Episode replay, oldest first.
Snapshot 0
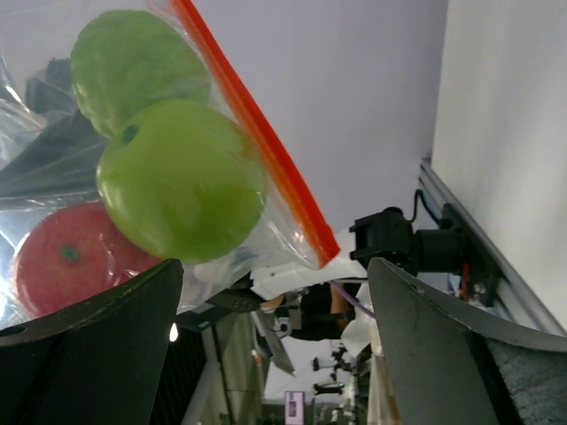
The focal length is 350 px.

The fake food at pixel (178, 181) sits 0.151 m from the camera.
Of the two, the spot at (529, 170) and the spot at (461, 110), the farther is the spot at (461, 110).
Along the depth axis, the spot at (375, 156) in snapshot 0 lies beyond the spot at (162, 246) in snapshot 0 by 0.609 m.
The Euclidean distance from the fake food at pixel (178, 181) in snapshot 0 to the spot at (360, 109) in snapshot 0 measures 0.642 m.
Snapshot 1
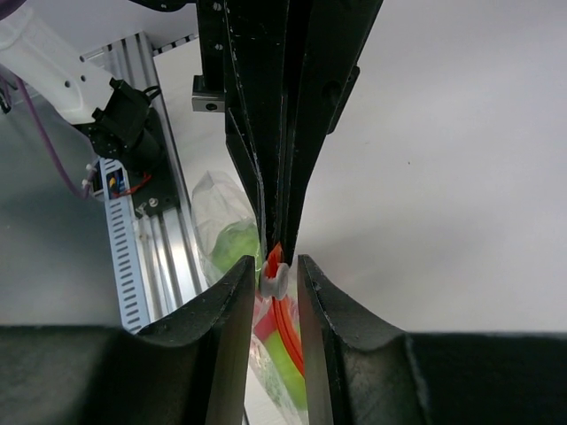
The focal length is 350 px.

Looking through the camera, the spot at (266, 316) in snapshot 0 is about 0.729 m away.
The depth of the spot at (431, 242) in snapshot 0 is 0.476 m.
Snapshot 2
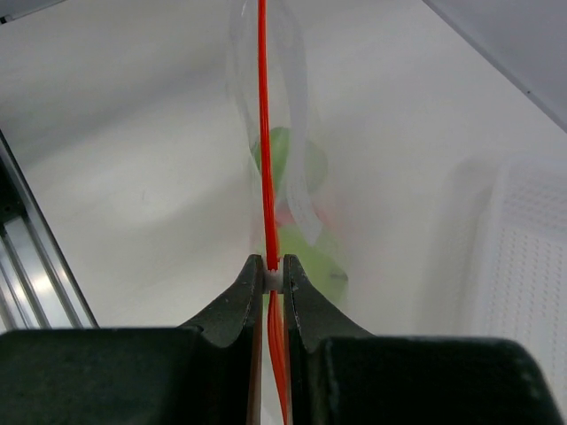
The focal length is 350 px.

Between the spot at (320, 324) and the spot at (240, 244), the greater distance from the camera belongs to the spot at (240, 244).
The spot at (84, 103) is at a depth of 0.507 m.
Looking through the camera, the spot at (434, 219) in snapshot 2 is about 0.471 m away.
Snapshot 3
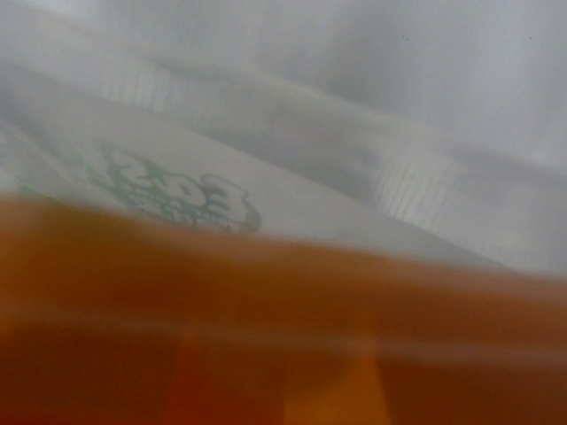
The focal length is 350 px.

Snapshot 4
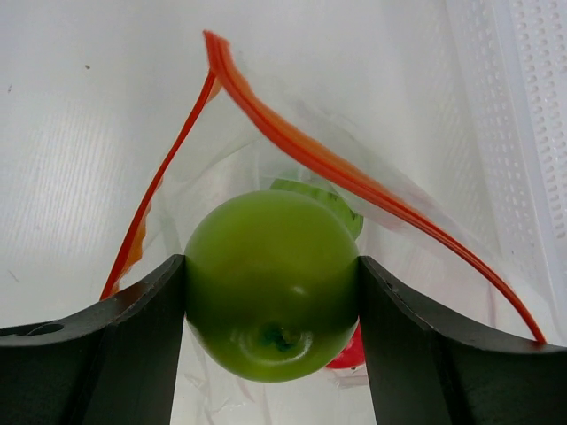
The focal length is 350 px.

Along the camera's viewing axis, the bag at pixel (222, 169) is 0.305 m out.
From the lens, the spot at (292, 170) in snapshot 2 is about 0.476 m away.
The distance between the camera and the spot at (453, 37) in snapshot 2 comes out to 0.597 m.
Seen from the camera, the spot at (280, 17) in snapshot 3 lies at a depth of 0.159 m.
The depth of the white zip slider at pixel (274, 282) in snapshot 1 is 0.146 m.
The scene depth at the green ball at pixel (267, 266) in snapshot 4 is 0.116 m.
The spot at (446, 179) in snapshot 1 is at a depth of 0.461 m.
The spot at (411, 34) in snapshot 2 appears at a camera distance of 0.595 m.
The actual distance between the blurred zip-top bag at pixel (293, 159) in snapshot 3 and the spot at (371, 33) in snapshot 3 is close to 0.068 m.
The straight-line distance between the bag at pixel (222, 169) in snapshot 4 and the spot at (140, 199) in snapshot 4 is 0.076 m.
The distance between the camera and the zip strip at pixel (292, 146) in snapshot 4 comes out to 0.307 m.
